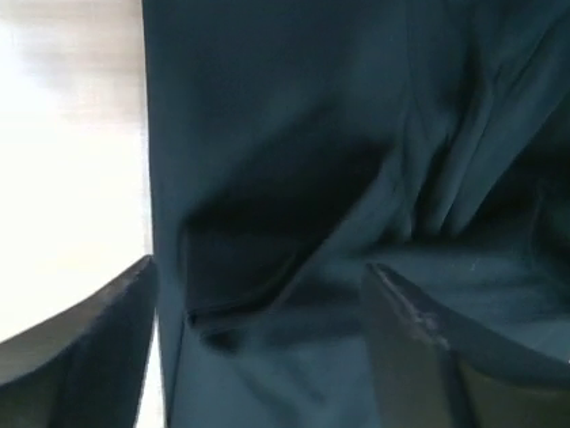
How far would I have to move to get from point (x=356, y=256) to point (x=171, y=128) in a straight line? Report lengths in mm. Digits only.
94

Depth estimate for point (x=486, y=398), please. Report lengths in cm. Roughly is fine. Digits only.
7

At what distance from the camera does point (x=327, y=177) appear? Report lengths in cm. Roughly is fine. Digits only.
21

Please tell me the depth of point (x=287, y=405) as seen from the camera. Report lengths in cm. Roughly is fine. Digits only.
28

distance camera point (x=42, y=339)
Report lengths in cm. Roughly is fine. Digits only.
9

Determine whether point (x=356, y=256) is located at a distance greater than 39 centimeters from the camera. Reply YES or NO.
NO

